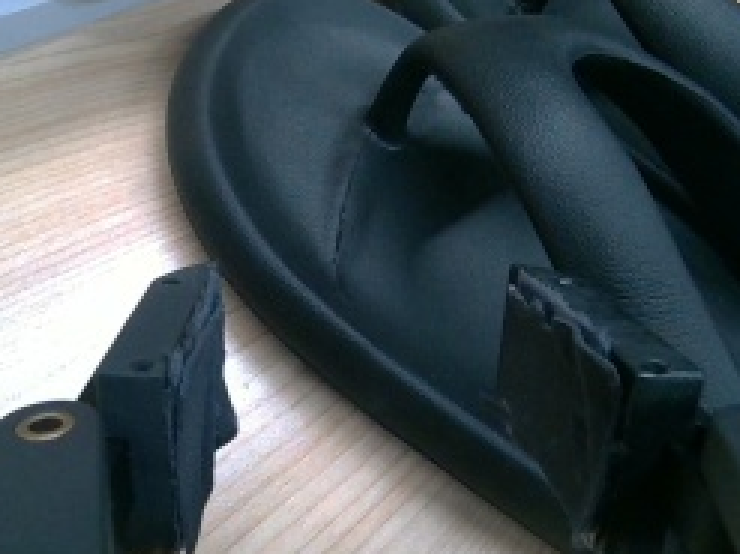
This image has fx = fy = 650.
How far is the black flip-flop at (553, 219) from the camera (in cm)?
16.5
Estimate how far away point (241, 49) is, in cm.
17.7
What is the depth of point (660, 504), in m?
0.077
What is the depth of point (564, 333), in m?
0.086
